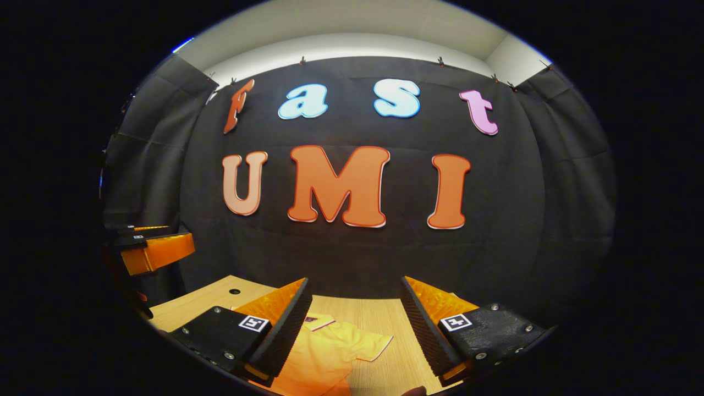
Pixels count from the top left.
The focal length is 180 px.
1. I want to know how far the spot at [348, 193] is from the camera.
584 millimetres
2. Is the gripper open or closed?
The gripper is open.
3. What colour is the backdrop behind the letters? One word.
Black
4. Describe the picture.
A fisheye view shows two black and orange gripper jaws over a wooden table with a folded-looking yellow garment on it, in front of a black curtain with colourful letters.
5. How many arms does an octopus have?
Eight arms
6. Which has the larger depth value, the spot at [469, 259] or the wooden table near [385, 319]?
the spot at [469, 259]
